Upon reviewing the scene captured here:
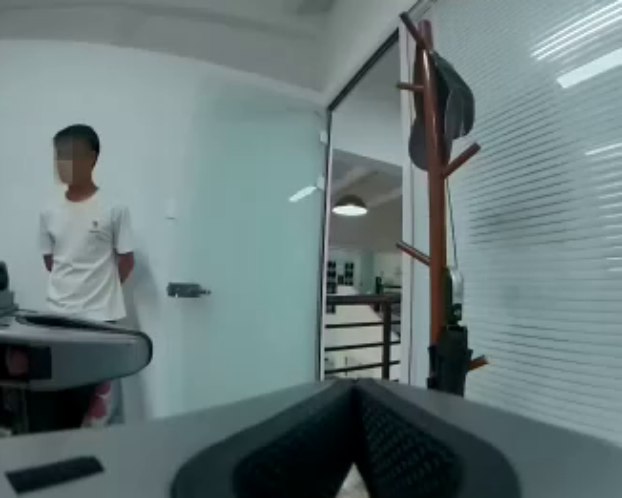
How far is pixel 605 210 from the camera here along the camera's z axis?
0.397 meters

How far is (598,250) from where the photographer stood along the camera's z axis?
1.353 feet

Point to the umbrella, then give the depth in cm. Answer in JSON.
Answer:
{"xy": [451, 359], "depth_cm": 41.1}

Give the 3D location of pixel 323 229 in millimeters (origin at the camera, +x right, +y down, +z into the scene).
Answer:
(79, -125, 1873)

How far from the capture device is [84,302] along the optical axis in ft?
4.195

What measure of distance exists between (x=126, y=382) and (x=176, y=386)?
0.273 meters

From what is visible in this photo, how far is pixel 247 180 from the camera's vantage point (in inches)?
67.63

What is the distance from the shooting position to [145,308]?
1.465 meters

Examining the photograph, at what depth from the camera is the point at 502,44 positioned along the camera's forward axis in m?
0.627

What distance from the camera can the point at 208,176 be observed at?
64.69 inches

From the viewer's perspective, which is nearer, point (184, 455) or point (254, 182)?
point (184, 455)

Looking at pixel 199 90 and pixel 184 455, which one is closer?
pixel 184 455

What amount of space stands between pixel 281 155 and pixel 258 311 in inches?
38.73

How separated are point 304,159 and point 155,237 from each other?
1028mm

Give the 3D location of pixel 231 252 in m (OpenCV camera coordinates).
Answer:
(-0.455, 0.022, 1.648)

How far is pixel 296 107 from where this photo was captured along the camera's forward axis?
1885 mm

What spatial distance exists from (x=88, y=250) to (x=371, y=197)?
9.543 ft

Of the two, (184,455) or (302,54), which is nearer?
(184,455)
